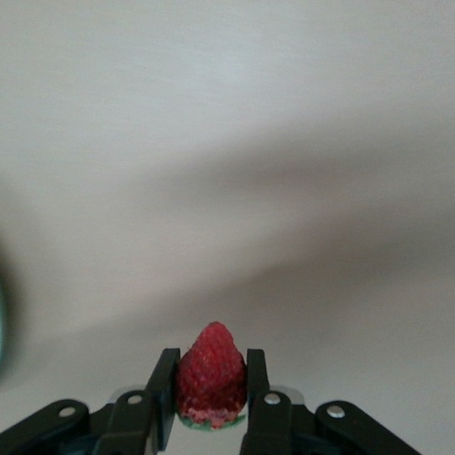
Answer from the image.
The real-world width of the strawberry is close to 2.6 centimetres.
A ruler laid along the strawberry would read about 4.0 centimetres.
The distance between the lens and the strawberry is 13.7 centimetres.
